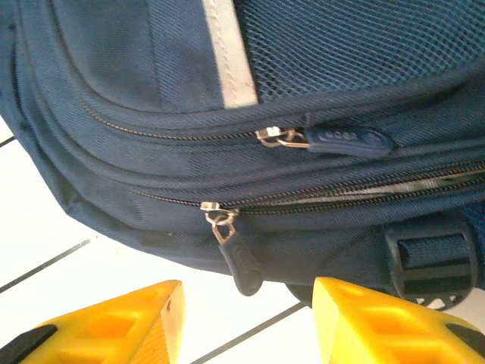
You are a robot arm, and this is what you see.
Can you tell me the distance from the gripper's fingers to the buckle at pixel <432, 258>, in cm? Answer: 7.9cm, roughly.
